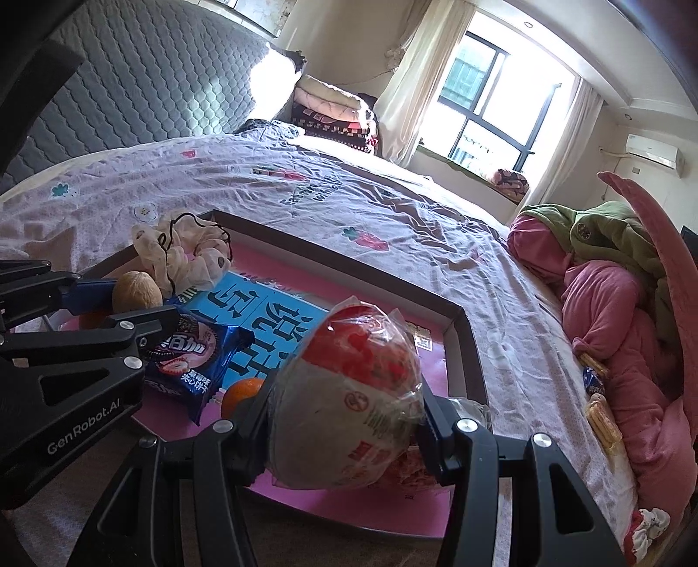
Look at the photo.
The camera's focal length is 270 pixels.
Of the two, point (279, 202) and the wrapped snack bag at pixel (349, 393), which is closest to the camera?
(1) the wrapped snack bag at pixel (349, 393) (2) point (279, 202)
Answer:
(1) the wrapped snack bag at pixel (349, 393)
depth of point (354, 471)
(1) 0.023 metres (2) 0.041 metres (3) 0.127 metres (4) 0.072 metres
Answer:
(4) 0.072 metres
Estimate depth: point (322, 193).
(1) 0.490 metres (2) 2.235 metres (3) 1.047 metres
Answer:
(1) 0.490 metres
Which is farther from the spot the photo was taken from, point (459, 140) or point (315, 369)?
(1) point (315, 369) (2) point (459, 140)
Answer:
(2) point (459, 140)
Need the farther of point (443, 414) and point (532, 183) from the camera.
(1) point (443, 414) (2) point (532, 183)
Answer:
(2) point (532, 183)
